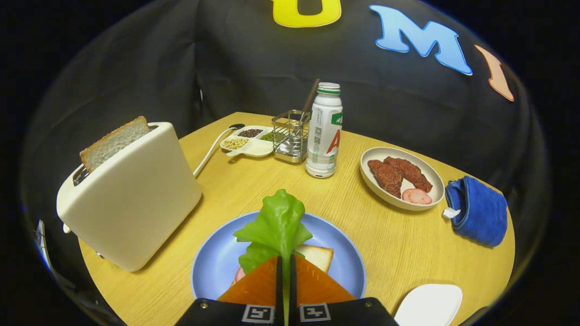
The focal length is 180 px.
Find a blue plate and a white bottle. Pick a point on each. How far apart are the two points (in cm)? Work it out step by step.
Blue plate: pixel (215, 266), depth ≈ 19.6 cm
White bottle: pixel (327, 109), depth ≈ 26.0 cm
Offset across the image ≈ 30.4 cm
Depth offset = 26.0 − 19.6 = 6.4 cm
Straight-line distance = √(offset across the image² + depth offset²) = √(30.4² + 6.4²) = 31.1 cm
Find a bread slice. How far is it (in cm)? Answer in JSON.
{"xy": [317, 254], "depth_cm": 20.1}
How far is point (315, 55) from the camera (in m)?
0.456
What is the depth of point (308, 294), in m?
0.082
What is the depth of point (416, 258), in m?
0.202
